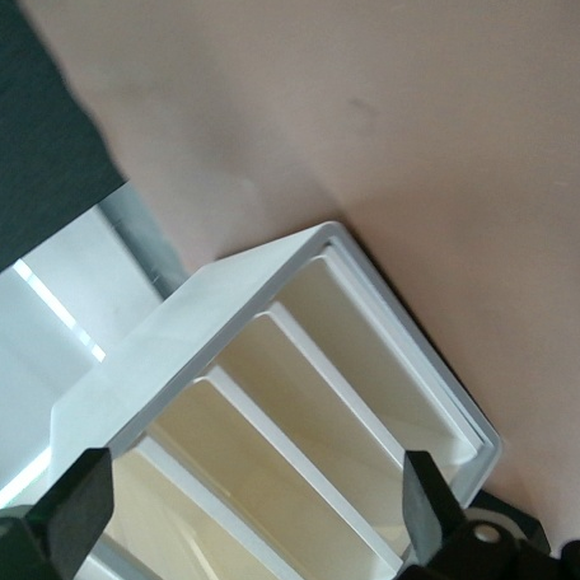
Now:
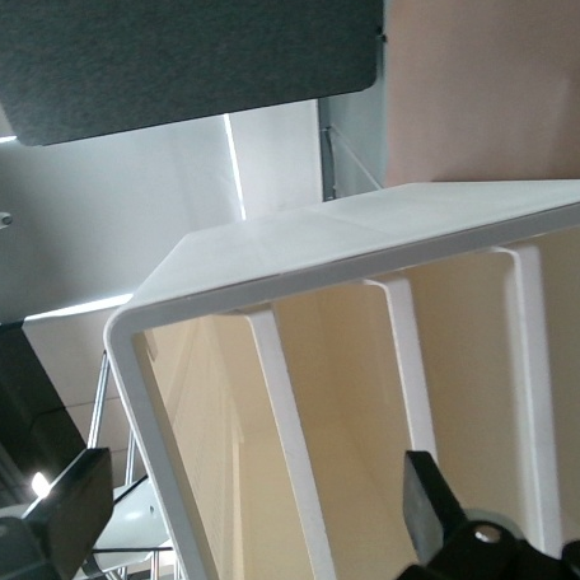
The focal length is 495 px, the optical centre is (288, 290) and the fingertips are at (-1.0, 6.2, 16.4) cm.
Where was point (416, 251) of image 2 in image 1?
[213, 345]
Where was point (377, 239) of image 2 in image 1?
[187, 351]
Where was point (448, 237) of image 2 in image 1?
[226, 327]
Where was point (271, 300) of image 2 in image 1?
[144, 429]
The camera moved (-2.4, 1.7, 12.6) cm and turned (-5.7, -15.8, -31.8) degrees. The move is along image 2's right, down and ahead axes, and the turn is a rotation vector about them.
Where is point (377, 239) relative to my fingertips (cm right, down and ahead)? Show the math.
Match in image 1: (187, 351)
Lens distortion: small
Without the rotation = (187, 351) rotated by (5.7, 15.8, 31.8) degrees = (315, 279)
Parallax in x = 315 - 377 = -62 px
Pixels from centre = 315 - 288 = 27 px
Depth = (focal length · move right - pixels from centre · move ahead) / parallax = (495 · (-2.4) - 27 · 12.6) / (-62) = (-1188 - 340.2) / (-62) = -1528.2 / (-62) = 24.6 cm
Right of the camera = (x - centre x) · depth / focal length = (377 - 288) · 24.6 / 495 = 4.4 cm
Down from the camera = (y - centre y) · depth / focal length = (239 - 290) · 24.6 / 495 = -2.5 cm
From the fingertips = (right, down, depth) - fingertips = (4.4, -2.5, 24.6) - (-1.0, 6.2, 16.4) = (5.4, -8.7, 8.2) cm
Between the fingers? no
